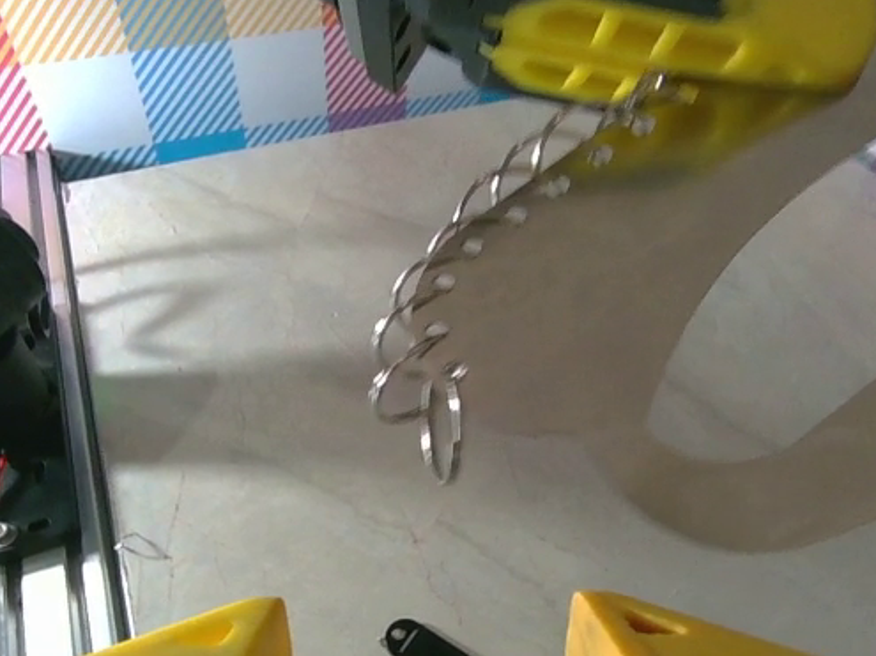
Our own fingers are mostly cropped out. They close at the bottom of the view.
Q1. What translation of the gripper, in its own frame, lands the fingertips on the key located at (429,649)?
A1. 0.4 cm right, then 19.9 cm down, then 17.6 cm forward

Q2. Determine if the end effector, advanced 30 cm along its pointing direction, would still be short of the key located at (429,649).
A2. No

